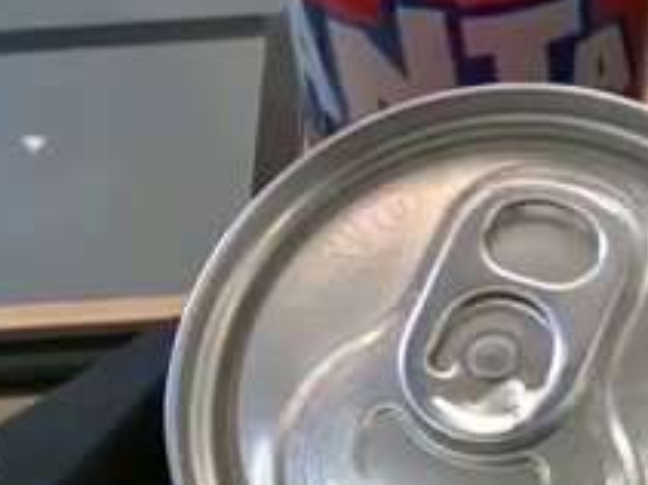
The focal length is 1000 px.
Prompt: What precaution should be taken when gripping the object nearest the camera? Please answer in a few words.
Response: Grip gently to avoid denting.

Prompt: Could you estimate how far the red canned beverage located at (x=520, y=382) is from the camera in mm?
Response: Around 80 millimeters.

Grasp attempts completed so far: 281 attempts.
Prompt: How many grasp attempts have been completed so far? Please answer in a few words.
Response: 281 attempts

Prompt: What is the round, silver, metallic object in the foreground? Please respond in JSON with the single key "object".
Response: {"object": "top of a beverage can"}

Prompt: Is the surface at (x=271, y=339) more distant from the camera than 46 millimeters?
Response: Yes.

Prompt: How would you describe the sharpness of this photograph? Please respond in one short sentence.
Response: The image is somewhat soft and lacks fine detail.

